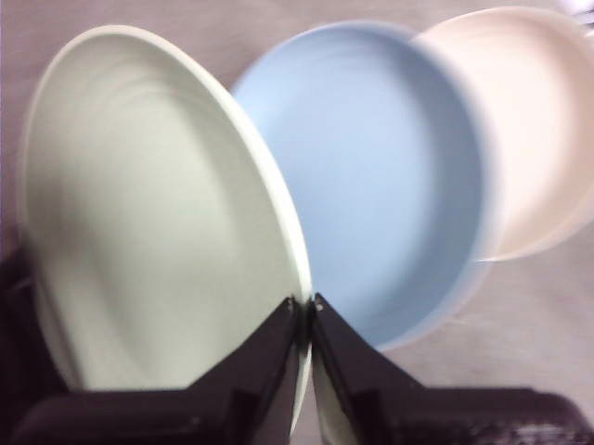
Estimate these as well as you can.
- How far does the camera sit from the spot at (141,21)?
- 40.4 centimetres
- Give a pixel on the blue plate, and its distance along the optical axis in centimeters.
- (380,185), 26.3 centimetres
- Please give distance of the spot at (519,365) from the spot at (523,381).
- 1.4 centimetres
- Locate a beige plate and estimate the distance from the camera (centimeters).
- (529,121), 34.3 centimetres
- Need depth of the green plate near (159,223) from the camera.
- 17.2 centimetres
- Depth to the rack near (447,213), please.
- not in the image
